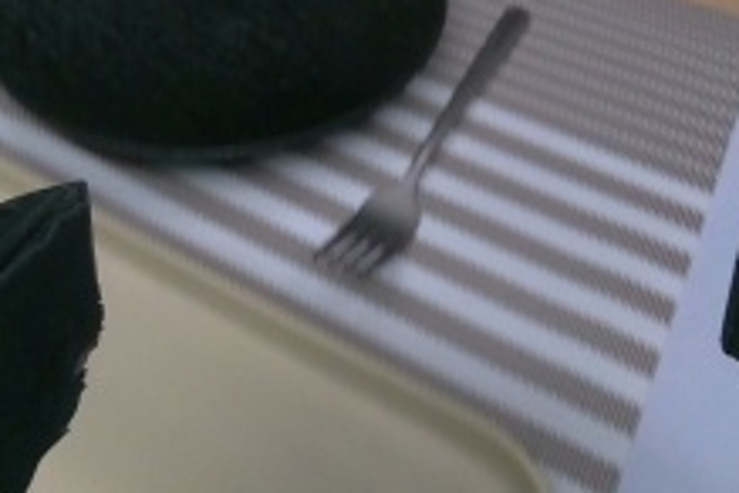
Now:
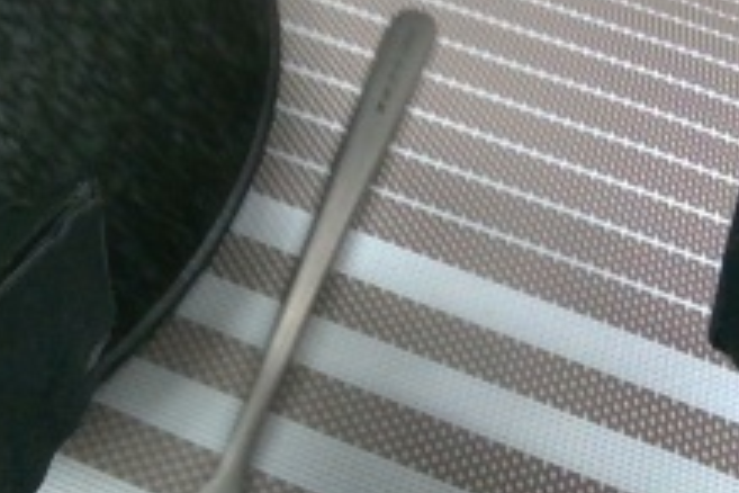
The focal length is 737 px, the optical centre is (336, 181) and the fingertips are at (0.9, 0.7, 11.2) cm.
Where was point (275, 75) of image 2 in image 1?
[440, 26]
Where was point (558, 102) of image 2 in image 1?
[596, 60]
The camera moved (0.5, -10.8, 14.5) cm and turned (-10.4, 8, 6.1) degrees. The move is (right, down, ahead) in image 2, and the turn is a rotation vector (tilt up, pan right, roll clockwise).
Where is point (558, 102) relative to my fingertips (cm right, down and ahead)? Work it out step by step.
Match in image 1: (596, 60)
Lens distortion: small
Corrected for the turn = (596, 60) rotated by (10.4, -8, -6.1) degrees = (473, -98)
Disparity in y = -98 − 102 = -200 px
Pixels from centre = -98 − 181 = -279 px
Depth = (focal length × move down − pixels from centre × move ahead) / disparity = (737 × (-10.8) − (-279) × 14.5) / (-200) = (-7959.6 − (-4045.5)) / (-200) = -3914.1 / (-200) = 19.6 cm
Right of the camera = (x − centre x) × depth / focal length = (558 − 336) × 19.6 / 737 = 5.9 cm
Down from the camera = (y − centre y) × depth / focal length = (102 − 181) × 19.6 / 737 = -2.1 cm
From the fingertips = (right, down, depth) − fingertips = (5.9, -2.1, 19.6) − (0.9, 0.7, 11.2) = (5.0, -2.8, 8.4) cm
Would the fingertips close on that exact spot? no
